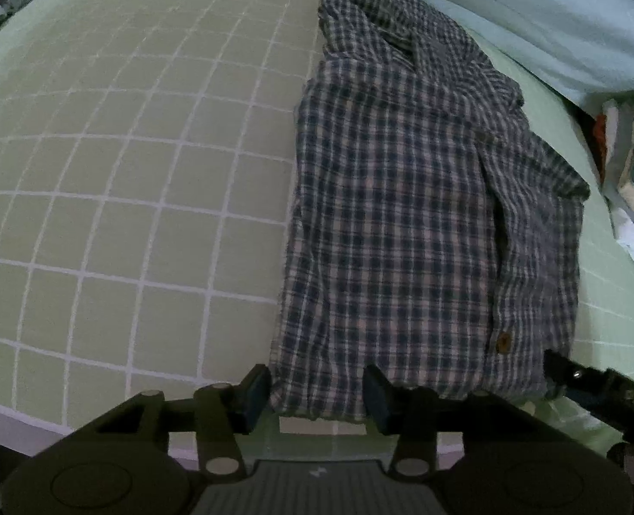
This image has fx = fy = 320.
[request] Find the distance between the surface at x=478, y=248 and the camera. Measure in m.
[reply] Around 0.16 meters
[request] Give me the range from the camera to the surface at x=334, y=105. Measure in m.
[reply] Around 0.18 meters
[request] Kindly provide the distance between the surface at x=202, y=82 and the surface at x=345, y=45. Measure in m.
[reply] Around 0.12 meters
[request] How far into the scene is the surface at x=202, y=82, counting from the camera (m)?
[reply] Around 0.18 meters
[request] Need the closer of the surface at x=253, y=164 and the surface at x=93, y=292 to the camera.
[reply] The surface at x=93, y=292
[request] How far off is the surface at x=345, y=45 from whoever took this picture (m)?
[reply] Around 0.21 meters
[request] What is the distance between the surface at x=96, y=467 and the surface at x=93, y=292, measured point to point (m)?
[reply] Around 0.10 meters
